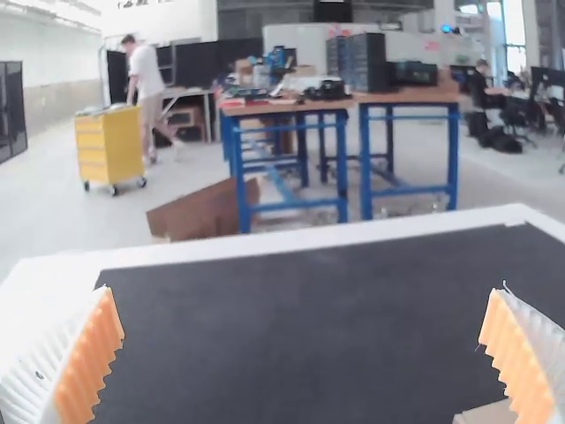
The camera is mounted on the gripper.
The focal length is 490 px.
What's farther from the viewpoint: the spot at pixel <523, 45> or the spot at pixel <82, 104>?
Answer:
The spot at pixel <82, 104>.
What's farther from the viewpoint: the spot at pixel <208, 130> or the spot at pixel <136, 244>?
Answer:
The spot at pixel <208, 130>.
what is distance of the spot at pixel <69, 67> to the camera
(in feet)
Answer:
25 ft.
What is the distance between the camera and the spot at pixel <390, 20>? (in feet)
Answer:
24 ft.
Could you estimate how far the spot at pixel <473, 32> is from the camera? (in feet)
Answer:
23 ft.
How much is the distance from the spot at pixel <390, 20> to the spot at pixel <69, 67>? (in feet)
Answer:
19 ft.
